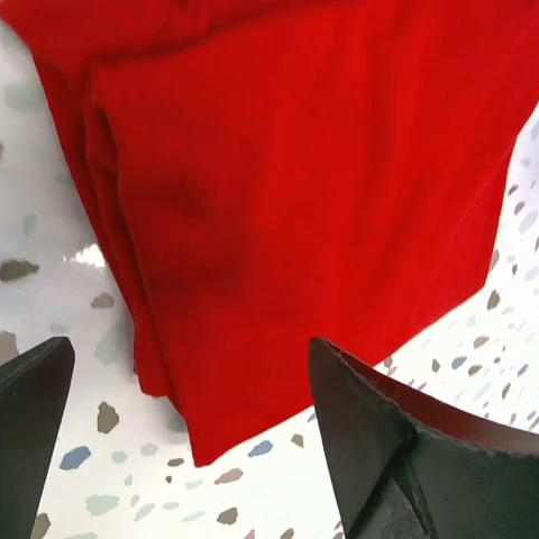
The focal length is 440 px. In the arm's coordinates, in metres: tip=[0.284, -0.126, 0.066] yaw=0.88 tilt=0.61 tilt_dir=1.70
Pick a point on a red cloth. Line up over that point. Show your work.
Red cloth: at (289, 173)
Where the gripper would land: (146, 293)
Error right in the image ≈ 0.059 m
Error up in the image ≈ 0.048 m
Image right, in the arm's axes = (cos(yaw), sin(yaw)) = (cos(0.88), sin(0.88)) = (0.637, 0.771)
Image up, in the arm's axes = (-sin(yaw), cos(yaw)) = (-0.771, 0.637)
Move = error right × image right + error up × image up = 0.059 × (0.637, 0.771) + 0.048 × (-0.771, 0.637) = (0.001, 0.076) m
Goal = tip + move = (0.284, -0.126) + (0.001, 0.076) = (0.285, -0.050) m
Length of the move = √(0.001² + 0.076²) = 0.076 m
Lined up to begin with (within 0.02 m)? 0.076 ≥ 0.02, so no
